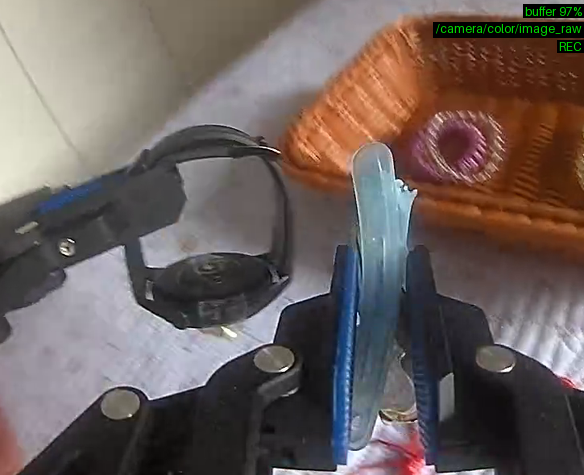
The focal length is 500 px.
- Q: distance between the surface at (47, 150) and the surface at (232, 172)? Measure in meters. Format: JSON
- {"value_m": 0.838}
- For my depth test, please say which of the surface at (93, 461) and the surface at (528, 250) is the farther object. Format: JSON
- {"value": "surface at (528, 250)"}
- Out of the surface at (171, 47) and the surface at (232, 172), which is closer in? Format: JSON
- {"value": "surface at (232, 172)"}
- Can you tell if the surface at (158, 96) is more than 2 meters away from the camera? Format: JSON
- {"value": false}
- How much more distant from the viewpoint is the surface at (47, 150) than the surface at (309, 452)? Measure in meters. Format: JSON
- {"value_m": 0.977}
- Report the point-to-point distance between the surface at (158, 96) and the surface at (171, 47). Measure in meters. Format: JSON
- {"value_m": 0.133}
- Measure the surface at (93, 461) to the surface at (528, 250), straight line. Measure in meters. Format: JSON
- {"value_m": 0.251}
